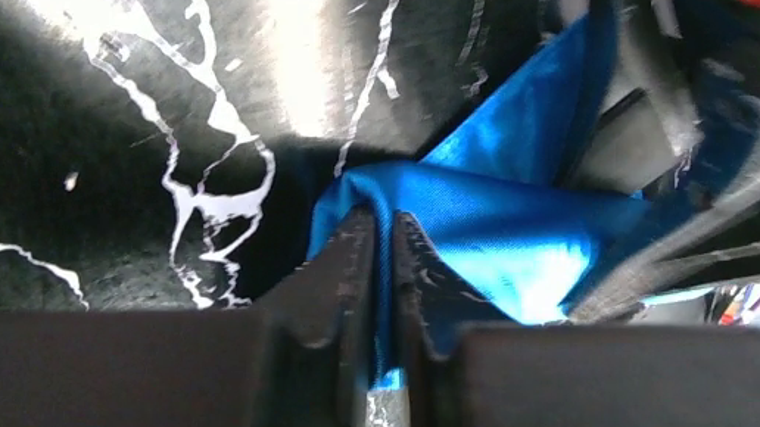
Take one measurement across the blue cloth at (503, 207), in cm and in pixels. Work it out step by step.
Physical size ≈ 6.3 cm
Opposite edges: (454, 132), (561, 297)
Size in pixels = √((561 − 454)² + (297 − 132)²) = 197 px
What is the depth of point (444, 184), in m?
0.166
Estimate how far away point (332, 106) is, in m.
0.146
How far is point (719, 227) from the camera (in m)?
0.167
